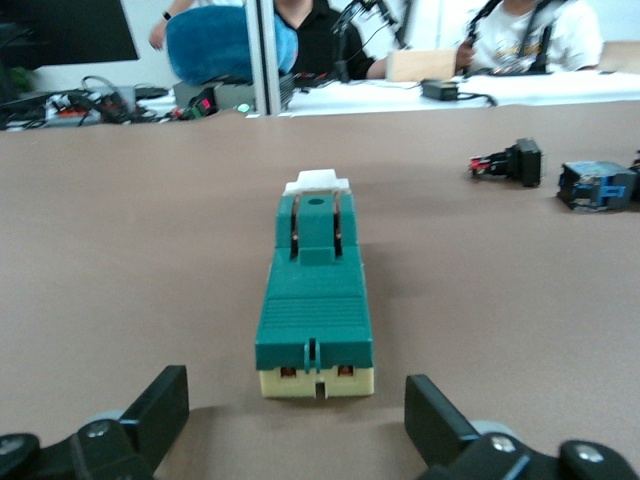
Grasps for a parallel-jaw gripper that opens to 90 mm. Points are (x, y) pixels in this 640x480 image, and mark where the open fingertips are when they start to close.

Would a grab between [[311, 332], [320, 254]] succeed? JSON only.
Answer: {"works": false, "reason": "too_narrow"}

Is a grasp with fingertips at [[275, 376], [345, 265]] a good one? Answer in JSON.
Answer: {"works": false, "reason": "too_narrow"}

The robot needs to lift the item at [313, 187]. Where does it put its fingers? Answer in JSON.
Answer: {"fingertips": [[254, 275], [379, 271]]}

